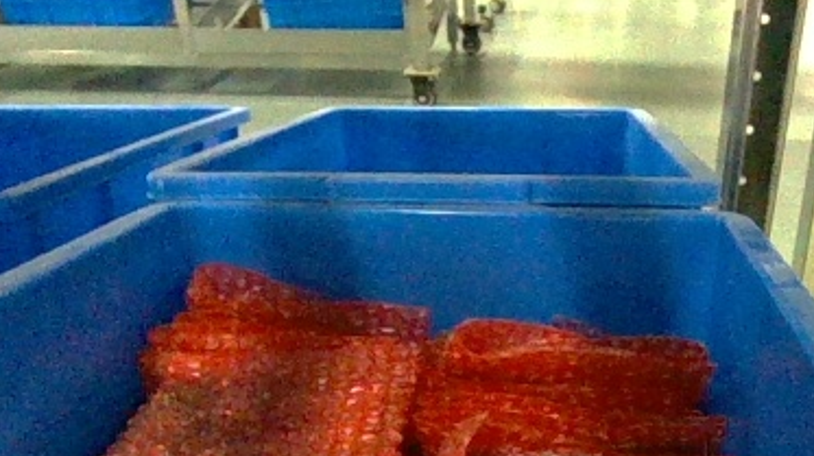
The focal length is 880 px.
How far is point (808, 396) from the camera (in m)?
0.30
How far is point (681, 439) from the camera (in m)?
0.43
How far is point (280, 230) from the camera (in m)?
0.52
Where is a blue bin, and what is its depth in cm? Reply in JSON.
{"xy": [367, 149], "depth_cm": 94.7}
